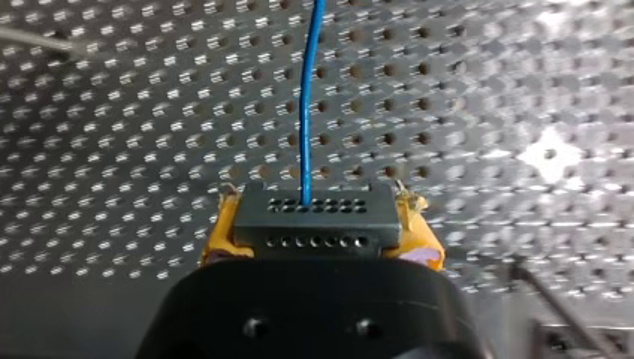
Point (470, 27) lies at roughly 25.3 centimeters from the camera.
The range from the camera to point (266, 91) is 27.8 centimeters.
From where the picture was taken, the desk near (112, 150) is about 29.8 centimeters away.
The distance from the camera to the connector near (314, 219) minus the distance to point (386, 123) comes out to -15.3 centimeters.
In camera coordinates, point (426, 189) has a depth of 27.6 centimeters.
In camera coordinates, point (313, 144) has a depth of 27.8 centimeters.
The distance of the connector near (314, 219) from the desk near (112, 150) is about 22.9 centimeters.
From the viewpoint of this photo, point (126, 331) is 31.7 centimeters away.
